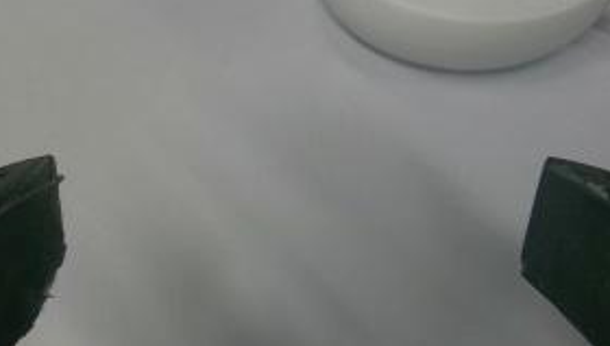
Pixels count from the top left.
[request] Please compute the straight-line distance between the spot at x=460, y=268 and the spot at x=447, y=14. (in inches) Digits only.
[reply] 3.4
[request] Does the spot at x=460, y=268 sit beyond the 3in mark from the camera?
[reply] Yes
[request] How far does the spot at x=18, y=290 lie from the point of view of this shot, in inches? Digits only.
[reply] 2.7
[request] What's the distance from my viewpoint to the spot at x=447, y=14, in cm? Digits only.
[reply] 17.1
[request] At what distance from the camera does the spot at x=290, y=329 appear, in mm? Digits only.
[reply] 143
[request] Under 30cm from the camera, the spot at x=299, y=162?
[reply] Yes
